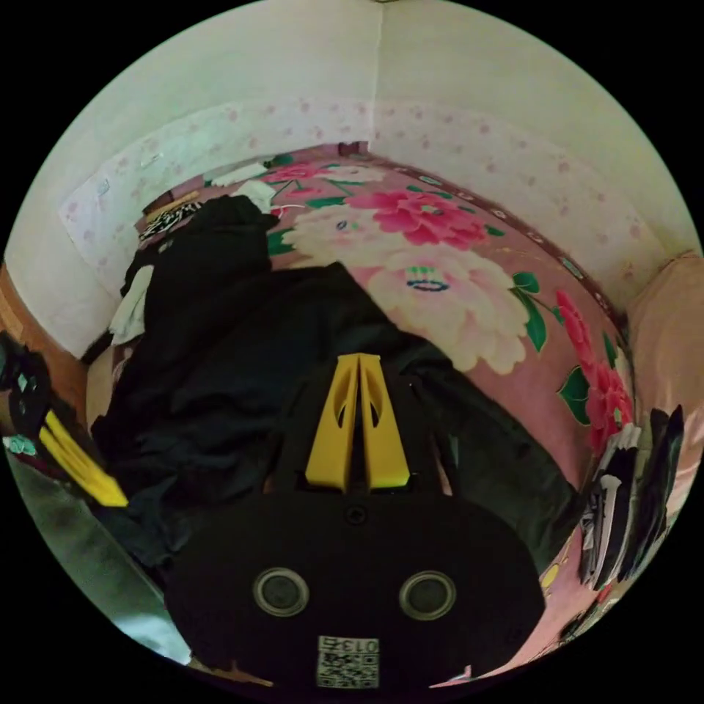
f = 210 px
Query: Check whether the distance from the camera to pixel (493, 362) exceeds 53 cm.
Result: no
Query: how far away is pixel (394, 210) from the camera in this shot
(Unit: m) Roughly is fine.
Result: About 0.66 m.
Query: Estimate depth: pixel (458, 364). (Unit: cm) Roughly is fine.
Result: 34 cm from the camera.
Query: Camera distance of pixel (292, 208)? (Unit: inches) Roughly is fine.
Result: That's 25 in.
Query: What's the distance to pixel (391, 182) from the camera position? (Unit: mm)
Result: That's 903 mm.
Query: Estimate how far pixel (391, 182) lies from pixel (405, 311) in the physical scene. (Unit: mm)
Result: About 1036 mm apart.
